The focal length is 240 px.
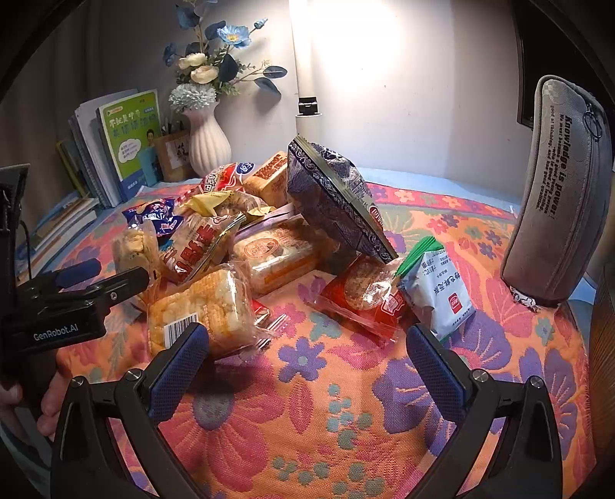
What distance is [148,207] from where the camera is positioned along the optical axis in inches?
10.40

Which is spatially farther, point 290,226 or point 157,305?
point 290,226

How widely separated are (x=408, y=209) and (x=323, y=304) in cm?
18.2

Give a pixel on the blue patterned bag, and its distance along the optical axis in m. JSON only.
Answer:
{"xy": [334, 204], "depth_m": 0.153}

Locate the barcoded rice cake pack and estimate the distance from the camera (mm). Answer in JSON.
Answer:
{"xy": [204, 313], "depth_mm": 126}

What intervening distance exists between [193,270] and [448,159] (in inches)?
17.99

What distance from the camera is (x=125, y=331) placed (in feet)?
0.53

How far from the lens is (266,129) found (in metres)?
0.44

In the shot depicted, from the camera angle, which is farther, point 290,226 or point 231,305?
point 290,226

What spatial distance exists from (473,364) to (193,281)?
8.68 inches

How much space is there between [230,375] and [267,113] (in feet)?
1.54

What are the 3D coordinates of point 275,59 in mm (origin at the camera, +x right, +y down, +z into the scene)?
(-58, -369, 324)

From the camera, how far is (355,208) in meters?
0.15

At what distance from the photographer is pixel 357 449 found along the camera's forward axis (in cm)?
9.5

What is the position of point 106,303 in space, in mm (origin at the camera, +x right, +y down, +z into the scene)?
(-118, 28, 101)

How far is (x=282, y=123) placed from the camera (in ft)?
1.39

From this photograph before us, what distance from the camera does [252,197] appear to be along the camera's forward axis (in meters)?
0.22

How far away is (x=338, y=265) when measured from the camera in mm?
213

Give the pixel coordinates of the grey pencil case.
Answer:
(557, 200)

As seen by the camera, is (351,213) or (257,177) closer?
(351,213)
